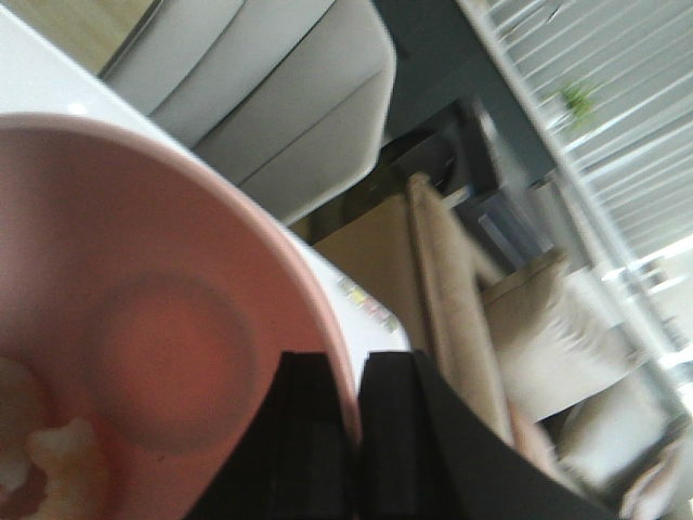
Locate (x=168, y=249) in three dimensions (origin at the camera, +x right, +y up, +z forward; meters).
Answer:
(-0.050, -0.001, 0.154)

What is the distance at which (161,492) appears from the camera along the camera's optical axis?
0.161 m

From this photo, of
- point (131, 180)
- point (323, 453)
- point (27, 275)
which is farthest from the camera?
point (27, 275)

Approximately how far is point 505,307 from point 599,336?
378mm

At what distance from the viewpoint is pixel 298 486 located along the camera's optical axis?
3.00 inches

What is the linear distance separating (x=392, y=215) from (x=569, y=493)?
154.7cm

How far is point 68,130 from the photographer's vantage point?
0.121 metres

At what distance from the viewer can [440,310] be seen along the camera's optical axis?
4.297 feet

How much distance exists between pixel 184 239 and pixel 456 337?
1176 millimetres

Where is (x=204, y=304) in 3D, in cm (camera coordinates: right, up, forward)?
(-4.2, -1.7, 16.2)

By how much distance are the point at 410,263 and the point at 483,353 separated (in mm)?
309

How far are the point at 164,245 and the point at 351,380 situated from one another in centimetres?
7.8

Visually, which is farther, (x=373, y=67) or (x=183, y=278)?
(x=373, y=67)

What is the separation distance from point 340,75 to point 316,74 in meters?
0.046

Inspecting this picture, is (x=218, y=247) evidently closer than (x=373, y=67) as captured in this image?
Yes

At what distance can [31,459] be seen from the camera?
0.517ft

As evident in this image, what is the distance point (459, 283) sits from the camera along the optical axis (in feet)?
4.548

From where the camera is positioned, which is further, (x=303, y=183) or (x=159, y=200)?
(x=303, y=183)

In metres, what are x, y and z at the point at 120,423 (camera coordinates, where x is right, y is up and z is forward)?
(-0.070, -0.056, 0.170)

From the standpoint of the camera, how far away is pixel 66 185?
5.42 inches

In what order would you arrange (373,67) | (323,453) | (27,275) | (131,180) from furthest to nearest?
1. (373,67)
2. (27,275)
3. (131,180)
4. (323,453)

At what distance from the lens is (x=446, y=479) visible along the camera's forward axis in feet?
0.245

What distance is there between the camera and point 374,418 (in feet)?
0.303
